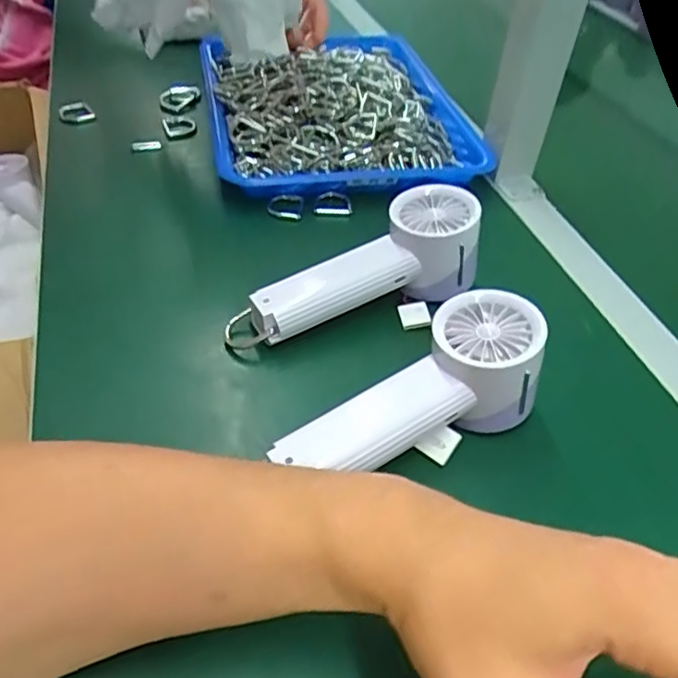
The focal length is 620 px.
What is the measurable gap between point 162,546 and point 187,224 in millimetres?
405

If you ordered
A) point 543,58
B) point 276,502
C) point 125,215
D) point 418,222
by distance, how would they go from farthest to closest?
point 125,215 > point 543,58 > point 418,222 > point 276,502

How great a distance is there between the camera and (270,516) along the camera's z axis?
23.6cm

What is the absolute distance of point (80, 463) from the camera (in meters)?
0.27

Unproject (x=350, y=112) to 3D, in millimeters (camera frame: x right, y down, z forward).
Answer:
(11, -215, 590)

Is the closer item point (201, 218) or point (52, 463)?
point (52, 463)

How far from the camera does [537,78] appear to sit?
1.667 ft

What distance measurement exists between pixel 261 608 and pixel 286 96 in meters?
0.49

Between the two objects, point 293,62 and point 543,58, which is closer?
point 543,58

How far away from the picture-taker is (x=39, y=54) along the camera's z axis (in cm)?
81.8

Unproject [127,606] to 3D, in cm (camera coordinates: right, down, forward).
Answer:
(-8.2, 10.3, 24.0)

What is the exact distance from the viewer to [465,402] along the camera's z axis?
1.126 feet

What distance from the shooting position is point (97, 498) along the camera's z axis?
254mm

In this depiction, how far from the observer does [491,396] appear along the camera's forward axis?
35.1 cm

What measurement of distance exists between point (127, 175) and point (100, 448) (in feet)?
1.16

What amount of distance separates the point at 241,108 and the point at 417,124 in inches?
6.63

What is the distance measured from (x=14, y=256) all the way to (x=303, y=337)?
343mm

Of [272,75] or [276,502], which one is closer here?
[276,502]

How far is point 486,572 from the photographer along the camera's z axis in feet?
0.66

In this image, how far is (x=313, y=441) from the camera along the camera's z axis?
0.34m

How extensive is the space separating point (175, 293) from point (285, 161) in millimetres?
175

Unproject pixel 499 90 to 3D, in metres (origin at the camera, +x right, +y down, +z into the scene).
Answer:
(0.135, -0.209, 0.522)

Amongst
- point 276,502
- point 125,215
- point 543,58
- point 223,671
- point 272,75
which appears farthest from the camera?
point 272,75
